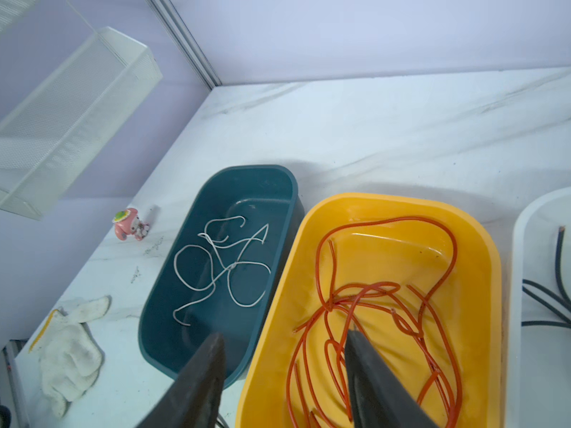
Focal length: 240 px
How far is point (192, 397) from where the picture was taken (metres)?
0.066 metres

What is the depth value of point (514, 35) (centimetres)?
30.8 centimetres

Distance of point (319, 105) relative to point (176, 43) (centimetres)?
42.7 centimetres

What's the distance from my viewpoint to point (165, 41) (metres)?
0.569 metres

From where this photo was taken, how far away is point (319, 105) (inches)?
17.3 inches

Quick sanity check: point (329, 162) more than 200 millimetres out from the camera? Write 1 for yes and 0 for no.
1

